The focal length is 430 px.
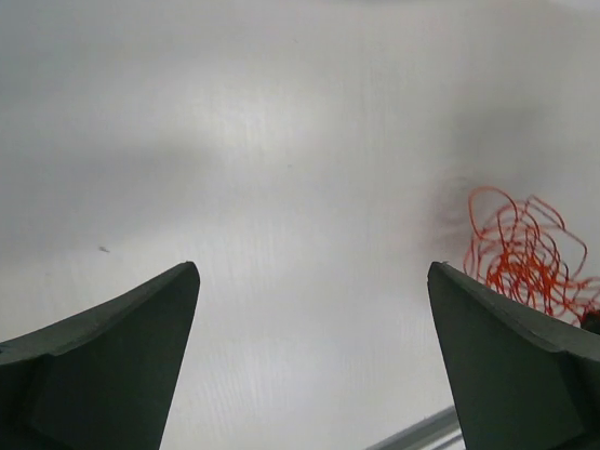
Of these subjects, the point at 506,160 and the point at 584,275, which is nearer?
the point at 506,160

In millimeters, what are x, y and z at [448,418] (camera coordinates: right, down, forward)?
(169, 223, 483)

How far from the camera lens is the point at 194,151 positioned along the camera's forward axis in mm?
275

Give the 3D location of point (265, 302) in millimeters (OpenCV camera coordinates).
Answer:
(-29, 60, 330)

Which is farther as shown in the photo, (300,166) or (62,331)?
(300,166)

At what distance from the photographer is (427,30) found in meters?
0.324

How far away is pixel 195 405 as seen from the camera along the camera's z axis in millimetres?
333

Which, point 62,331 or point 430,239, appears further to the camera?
point 430,239

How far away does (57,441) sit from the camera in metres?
0.072

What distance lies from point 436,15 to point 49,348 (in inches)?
13.49

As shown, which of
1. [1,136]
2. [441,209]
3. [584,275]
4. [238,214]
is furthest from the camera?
[584,275]

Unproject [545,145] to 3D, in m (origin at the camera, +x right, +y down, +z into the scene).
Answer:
(0.243, -0.079, 0.416)

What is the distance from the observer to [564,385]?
0.066 metres

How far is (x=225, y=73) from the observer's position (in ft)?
0.883

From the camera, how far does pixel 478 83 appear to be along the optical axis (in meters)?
0.360

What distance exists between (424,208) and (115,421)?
320mm

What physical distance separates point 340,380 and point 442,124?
0.802 ft

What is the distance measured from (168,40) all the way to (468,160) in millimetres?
267

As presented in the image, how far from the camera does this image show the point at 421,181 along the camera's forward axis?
361 millimetres

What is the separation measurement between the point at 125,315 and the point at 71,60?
0.639 feet

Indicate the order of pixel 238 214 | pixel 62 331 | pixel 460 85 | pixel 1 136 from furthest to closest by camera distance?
pixel 460 85 → pixel 238 214 → pixel 1 136 → pixel 62 331

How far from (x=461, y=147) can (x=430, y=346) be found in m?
0.201

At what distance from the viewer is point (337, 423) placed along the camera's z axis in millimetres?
407
